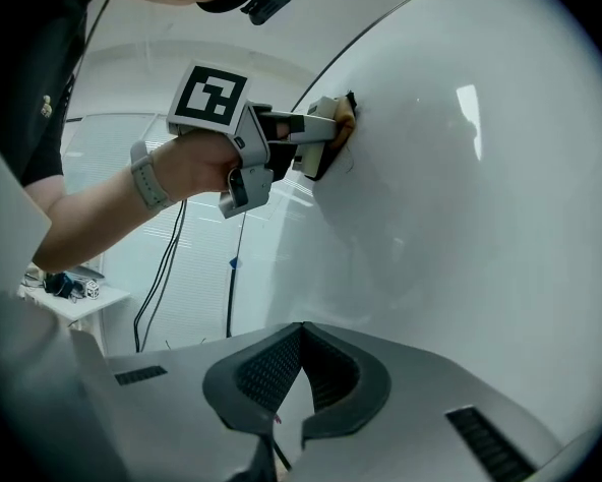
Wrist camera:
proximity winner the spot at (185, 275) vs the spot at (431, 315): the spot at (431, 315)
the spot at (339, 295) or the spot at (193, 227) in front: the spot at (339, 295)
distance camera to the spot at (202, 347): 65 millimeters
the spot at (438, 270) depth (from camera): 73 millimeters
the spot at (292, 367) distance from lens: 85 millimeters
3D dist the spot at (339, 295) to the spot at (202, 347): 121 millimeters
